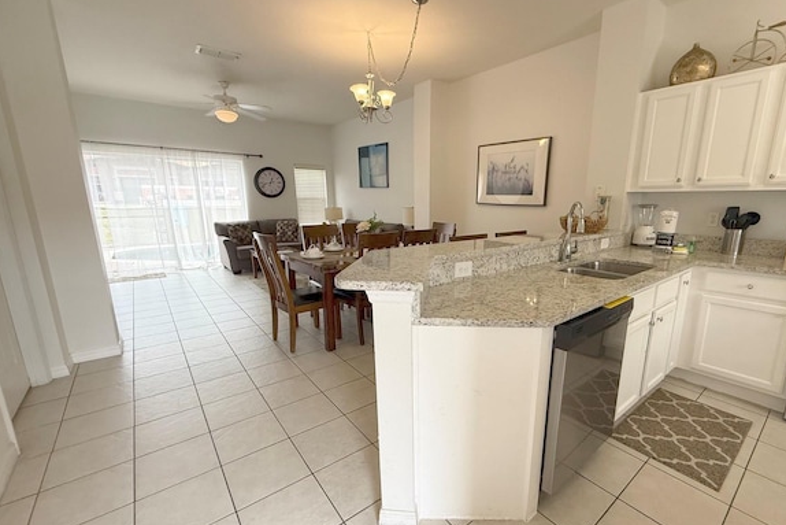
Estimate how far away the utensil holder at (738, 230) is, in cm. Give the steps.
Edges: (736, 205), (736, 257)
Real span ≈ 35.8 cm
Span in the image = 257 - 205 = 52 px
Focal length ≈ 350 px
Distance from the camera = focal length * real span / span in the image = 350 * 35.8 / 52 = 241.0 cm
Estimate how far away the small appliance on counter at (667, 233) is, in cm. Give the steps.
Edges: (670, 209), (662, 250)
Real span ≈ 31.4 cm
Span in the image = sqrt((670 - 662)^2 + (250 - 209)^2) = 42 px
Distance from the camera = focal length * real span / span in the image = 350 * 31.4 / 42 = 261.7 cm
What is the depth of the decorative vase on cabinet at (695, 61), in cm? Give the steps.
Edges: (671, 69), (716, 69)
Real span ≈ 31.4 cm
Span in the image = 716 - 671 = 45 px
Distance from the camera = focal length * real span / span in the image = 350 * 31.4 / 45 = 244.2 cm
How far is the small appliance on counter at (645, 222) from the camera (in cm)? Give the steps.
Edges: (645, 203), (643, 246)
Real span ≈ 35.0 cm
Span in the image = sqrt((645 - 643)^2 + (246 - 203)^2) = 43 px
Distance from the camera = focal length * real span / span in the image = 350 * 35.0 / 43 = 284.9 cm
